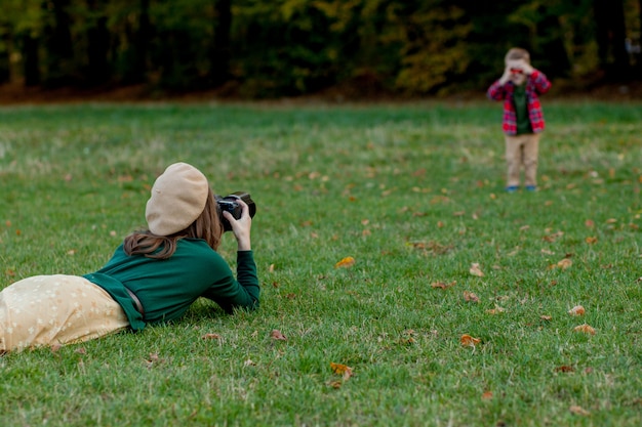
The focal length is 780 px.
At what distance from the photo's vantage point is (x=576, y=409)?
3221mm

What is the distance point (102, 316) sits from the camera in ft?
13.9

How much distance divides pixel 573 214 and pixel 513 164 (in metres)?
2.22

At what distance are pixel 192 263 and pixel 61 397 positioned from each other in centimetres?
121

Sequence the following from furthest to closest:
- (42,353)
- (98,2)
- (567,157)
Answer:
(98,2) → (567,157) → (42,353)

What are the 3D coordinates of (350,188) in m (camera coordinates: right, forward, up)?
(0.41, 11.09, 0.35)

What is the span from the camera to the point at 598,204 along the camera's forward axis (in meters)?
8.95

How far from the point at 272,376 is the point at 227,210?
139 cm

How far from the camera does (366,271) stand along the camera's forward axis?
597 cm

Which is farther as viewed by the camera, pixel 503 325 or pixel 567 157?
pixel 567 157

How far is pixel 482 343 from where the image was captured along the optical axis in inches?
165

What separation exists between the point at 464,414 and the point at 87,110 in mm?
25347

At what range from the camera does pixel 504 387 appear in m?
3.50

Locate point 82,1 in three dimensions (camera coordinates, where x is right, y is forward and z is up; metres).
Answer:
(-12.30, 40.38, 10.95)

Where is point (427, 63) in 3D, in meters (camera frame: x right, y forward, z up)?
(3.94, 29.03, 5.55)

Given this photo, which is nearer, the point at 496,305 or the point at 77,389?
the point at 77,389

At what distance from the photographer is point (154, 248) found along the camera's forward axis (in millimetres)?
4410

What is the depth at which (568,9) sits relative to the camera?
25.4 meters

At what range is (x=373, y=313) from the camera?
4.82 m

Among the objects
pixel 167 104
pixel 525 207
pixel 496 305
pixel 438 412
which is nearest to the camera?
pixel 438 412

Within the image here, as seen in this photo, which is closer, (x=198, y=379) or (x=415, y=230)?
(x=198, y=379)

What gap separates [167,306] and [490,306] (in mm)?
1979

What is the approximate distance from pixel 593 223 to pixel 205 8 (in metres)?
30.4
